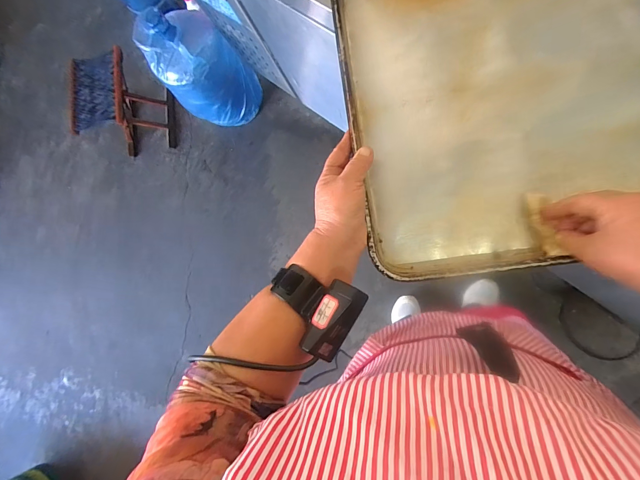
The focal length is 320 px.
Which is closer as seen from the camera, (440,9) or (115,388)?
(440,9)

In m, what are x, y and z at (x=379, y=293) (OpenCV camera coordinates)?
(0.233, 0.209, 1.246)

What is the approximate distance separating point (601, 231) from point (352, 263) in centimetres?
22.0

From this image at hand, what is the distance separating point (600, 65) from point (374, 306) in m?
1.012

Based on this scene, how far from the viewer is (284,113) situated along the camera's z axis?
138.2 cm

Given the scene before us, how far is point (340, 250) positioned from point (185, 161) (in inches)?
55.14

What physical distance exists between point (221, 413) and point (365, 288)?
1027 millimetres

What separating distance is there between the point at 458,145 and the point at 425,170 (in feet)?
0.160

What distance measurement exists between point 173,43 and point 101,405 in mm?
1608

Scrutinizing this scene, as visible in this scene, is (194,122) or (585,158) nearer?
(585,158)

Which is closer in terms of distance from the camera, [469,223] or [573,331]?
[469,223]

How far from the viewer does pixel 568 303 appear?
1.092 m

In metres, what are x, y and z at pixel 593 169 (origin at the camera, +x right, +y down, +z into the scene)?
(0.295, -0.076, 0.344)

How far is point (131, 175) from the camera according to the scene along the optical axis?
155.7 centimetres

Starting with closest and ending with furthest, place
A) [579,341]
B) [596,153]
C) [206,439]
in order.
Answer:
[206,439], [596,153], [579,341]

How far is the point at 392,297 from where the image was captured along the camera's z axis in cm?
122.2

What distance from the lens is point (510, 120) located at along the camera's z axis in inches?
14.35

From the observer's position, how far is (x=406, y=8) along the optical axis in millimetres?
380

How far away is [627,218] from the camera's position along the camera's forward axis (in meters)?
0.261

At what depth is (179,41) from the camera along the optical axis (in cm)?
103.5

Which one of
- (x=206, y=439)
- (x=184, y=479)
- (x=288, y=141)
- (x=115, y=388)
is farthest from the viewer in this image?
(x=115, y=388)

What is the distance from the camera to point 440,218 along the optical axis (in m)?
0.368

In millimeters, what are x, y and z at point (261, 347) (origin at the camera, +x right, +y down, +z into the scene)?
(-53, 98, 292)
